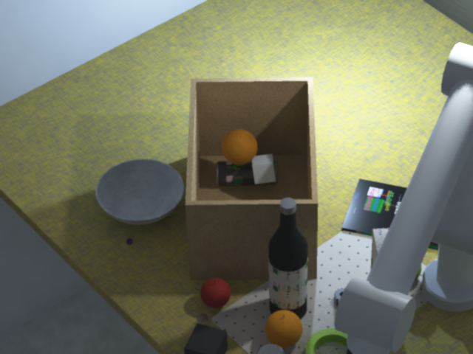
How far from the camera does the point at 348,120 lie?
12.006 ft

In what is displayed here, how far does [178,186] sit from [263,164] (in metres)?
0.195

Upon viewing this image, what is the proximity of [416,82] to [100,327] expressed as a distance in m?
1.088

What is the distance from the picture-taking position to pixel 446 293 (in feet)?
10.588

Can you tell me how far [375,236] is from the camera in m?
3.148

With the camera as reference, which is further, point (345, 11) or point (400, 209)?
point (345, 11)

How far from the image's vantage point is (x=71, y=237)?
11.212ft

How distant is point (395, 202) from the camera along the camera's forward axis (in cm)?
345.5

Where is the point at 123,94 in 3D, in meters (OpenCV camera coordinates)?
(-0.261, -0.193, 3.744)

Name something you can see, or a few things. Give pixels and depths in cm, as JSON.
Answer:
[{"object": "bottle", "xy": [288, 264], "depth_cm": 311.0}]

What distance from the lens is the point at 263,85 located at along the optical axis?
343.3 centimetres

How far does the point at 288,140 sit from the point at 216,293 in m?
0.476

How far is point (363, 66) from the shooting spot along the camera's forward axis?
379.3 cm

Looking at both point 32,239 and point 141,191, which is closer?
point 141,191

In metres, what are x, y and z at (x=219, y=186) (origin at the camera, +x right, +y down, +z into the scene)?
(-0.038, 0.022, 3.508)

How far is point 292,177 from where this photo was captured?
3.524 metres

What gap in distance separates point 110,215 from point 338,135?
22.44 inches

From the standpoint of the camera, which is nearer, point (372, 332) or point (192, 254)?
point (372, 332)
